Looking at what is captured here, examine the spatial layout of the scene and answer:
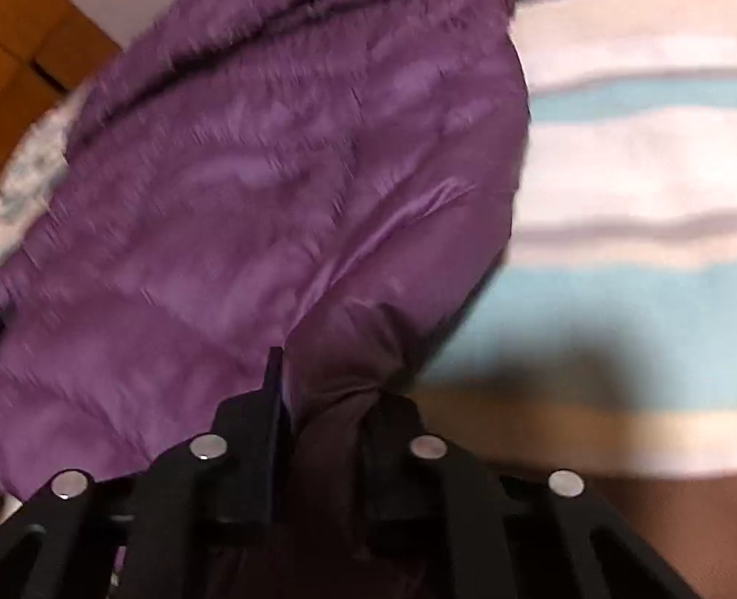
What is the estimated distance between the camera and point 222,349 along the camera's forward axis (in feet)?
0.528

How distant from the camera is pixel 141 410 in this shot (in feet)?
0.505

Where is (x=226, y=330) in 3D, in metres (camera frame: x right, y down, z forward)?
(-0.053, 0.012, 0.165)

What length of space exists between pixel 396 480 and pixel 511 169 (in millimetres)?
113

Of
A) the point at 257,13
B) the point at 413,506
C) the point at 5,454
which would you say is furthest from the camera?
the point at 257,13

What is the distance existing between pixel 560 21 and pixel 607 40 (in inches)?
1.16

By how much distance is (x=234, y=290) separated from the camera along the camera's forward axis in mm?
175

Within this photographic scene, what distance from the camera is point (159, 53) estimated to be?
0.309 meters

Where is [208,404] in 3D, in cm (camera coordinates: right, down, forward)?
(-5.4, 3.7, 14.6)

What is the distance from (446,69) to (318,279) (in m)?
0.113

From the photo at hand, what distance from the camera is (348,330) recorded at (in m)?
0.118

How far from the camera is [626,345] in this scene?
113 millimetres

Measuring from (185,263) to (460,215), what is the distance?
126mm

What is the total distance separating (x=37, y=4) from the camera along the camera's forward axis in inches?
44.15

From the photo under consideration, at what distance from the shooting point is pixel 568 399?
0.376ft

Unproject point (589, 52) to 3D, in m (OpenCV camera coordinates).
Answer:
(0.103, -0.105, 0.162)

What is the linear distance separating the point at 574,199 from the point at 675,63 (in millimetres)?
87

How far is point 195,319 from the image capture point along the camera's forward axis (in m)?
0.173

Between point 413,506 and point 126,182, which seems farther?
point 126,182

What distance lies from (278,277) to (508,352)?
9.0 centimetres

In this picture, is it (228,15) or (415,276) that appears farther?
(228,15)

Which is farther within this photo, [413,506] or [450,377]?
[450,377]

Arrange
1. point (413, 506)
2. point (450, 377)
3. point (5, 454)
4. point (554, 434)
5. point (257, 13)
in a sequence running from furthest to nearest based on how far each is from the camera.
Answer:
point (257, 13)
point (5, 454)
point (450, 377)
point (554, 434)
point (413, 506)
